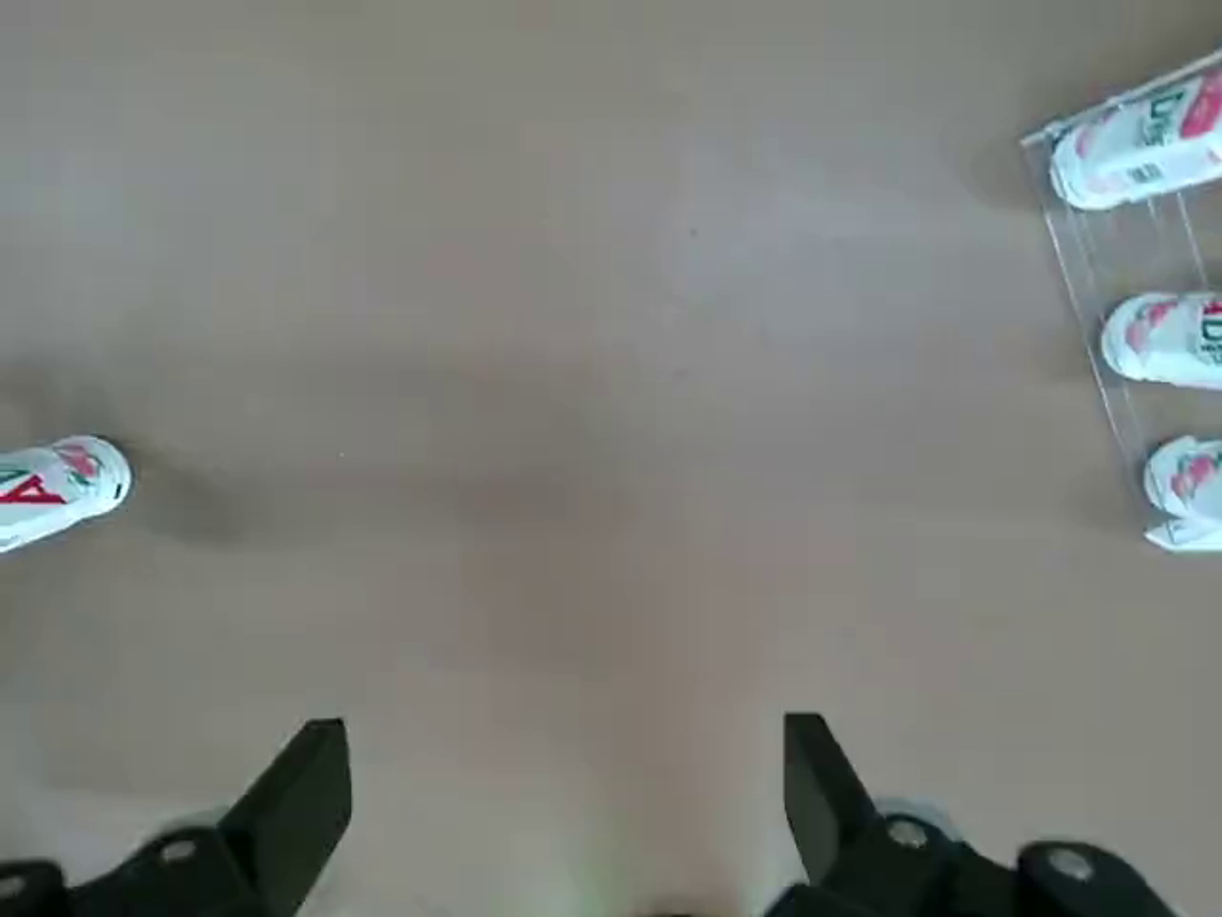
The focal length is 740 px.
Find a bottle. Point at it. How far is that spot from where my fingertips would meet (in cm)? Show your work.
Where the fingertips would meet: at (573, 720), depth ≈ 15.6 cm
Bottle: at (73, 478), depth ≈ 54.9 cm
Ahead = object depth - fingertip depth = 54.9 - 15.6 = 39.3 cm
Right of the fingertips ≈ -39.6 cm
Down from the fingertips ≈ -4.2 cm
Straight-line distance = sqrt(ahead^2 + right^2 + down^2) = sqrt(39.3^2 + (-39.6)^2 + (-4.2)^2) = 55.9 cm
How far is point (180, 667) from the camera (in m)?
0.66
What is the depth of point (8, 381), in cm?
59.7
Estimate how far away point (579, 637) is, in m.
0.64
